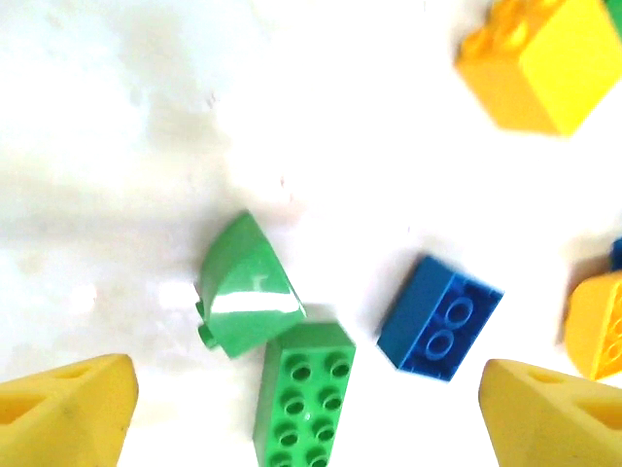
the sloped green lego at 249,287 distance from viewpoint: 12 cm
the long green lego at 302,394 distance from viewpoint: 15 cm
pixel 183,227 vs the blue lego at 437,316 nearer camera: pixel 183,227
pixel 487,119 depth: 16 cm
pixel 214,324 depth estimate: 12 cm
